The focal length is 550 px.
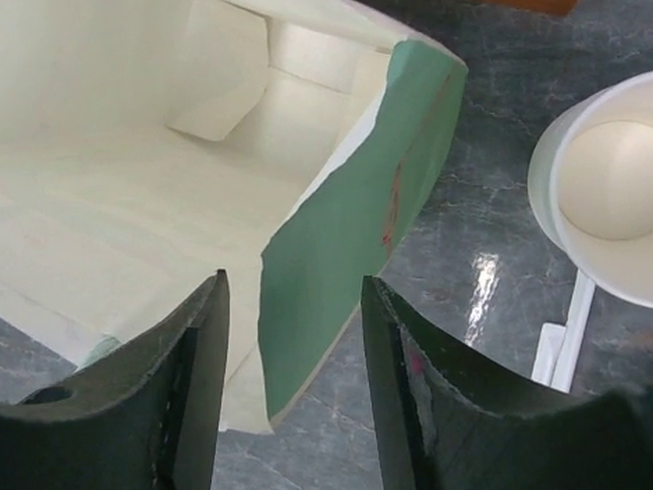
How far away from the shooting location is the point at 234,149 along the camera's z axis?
415 mm

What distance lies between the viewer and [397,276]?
401 millimetres

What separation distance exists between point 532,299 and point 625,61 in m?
0.17

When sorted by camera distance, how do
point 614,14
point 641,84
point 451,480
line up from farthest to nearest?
1. point 614,14
2. point 641,84
3. point 451,480

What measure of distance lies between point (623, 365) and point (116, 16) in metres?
0.40

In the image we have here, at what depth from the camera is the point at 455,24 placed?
36.9cm

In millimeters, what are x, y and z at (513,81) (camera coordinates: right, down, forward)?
(126, -111, 366)

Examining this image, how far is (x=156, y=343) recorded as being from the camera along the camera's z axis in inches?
3.80

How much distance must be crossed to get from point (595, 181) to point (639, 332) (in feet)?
0.46

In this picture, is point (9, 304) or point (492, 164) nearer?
point (9, 304)

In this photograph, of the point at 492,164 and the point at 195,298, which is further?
the point at 492,164

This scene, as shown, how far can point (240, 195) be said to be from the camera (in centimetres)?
33.0

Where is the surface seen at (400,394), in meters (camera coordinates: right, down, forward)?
(0.012, 0.025, 0.094)

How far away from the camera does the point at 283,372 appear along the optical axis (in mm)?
153

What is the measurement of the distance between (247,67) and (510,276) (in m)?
0.24

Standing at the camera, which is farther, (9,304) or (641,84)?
(641,84)

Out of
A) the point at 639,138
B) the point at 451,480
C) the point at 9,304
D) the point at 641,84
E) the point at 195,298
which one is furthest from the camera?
the point at 639,138

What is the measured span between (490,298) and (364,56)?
0.19 metres

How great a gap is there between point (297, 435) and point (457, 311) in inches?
6.27

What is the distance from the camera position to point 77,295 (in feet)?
0.59

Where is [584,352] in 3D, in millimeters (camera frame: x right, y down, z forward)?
(174, 72, 378)

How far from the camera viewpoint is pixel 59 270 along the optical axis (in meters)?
0.19

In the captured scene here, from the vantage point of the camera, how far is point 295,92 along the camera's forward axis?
1.310ft
